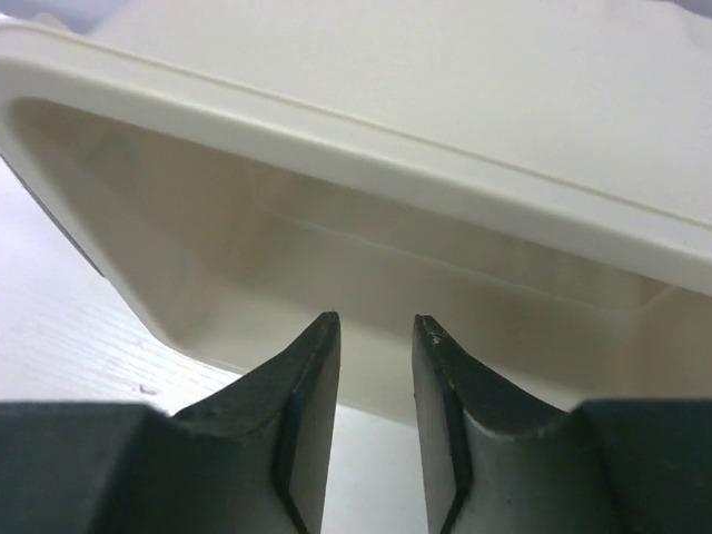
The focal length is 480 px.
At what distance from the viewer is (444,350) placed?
10.9 cm

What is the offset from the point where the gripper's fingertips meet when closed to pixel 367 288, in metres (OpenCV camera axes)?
(0.002, -0.004, 0.156)

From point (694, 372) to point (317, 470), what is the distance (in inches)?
9.32

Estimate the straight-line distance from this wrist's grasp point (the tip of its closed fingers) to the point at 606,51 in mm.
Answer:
125

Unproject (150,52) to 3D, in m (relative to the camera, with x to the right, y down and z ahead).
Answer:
(-0.052, -0.055, 0.126)

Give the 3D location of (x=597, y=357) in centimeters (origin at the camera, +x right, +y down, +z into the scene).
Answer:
(15.1, 5.7, 29.2)

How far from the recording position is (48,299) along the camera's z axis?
0.999 feet

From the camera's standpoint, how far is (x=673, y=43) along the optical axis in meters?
0.17

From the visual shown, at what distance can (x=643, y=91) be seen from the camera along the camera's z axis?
155 mm

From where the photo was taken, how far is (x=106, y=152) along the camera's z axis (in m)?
0.16

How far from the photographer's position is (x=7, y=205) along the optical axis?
32.4 cm

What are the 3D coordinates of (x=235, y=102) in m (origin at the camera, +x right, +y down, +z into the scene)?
(-0.026, -0.036, 0.108)

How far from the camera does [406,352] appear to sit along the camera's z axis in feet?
0.96

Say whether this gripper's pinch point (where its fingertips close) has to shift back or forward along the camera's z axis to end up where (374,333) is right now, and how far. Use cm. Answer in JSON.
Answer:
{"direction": "forward", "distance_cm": 14.6}

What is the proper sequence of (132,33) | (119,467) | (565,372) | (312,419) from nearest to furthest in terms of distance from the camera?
(119,467)
(312,419)
(132,33)
(565,372)

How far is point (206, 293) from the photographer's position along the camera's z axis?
27.7cm

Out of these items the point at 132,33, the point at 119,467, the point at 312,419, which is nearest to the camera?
the point at 119,467

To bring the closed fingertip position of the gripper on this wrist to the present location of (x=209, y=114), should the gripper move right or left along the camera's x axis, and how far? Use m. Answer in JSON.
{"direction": "left", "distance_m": 0.037}

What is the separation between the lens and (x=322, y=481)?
4.66 inches

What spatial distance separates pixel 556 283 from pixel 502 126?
19.3 centimetres

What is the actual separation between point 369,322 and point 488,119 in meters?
0.18

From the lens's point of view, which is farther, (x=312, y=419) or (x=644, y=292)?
(x=644, y=292)

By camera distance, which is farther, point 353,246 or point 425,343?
point 353,246

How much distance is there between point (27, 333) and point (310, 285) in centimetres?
17.1

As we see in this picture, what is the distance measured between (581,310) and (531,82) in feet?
0.65

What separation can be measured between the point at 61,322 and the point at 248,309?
11.4cm

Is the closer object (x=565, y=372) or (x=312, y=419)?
(x=312, y=419)
